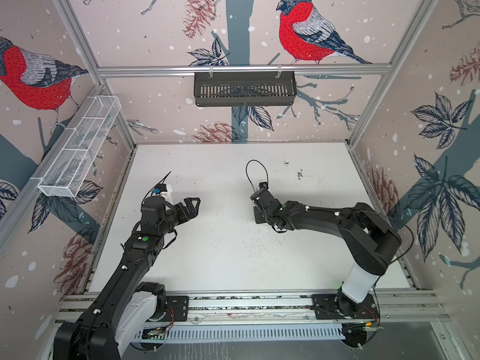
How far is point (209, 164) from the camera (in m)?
1.17
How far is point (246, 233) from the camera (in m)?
0.92
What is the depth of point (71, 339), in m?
0.39
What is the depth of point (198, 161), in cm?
117.2
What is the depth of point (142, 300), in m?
0.60
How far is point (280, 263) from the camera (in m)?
0.85
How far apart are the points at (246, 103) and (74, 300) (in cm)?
93.7
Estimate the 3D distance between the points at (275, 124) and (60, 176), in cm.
95.2
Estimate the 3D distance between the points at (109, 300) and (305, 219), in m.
0.48
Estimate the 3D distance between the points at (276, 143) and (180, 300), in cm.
87.9
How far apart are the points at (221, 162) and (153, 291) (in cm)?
65.6
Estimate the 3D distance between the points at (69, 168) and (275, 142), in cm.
95.4
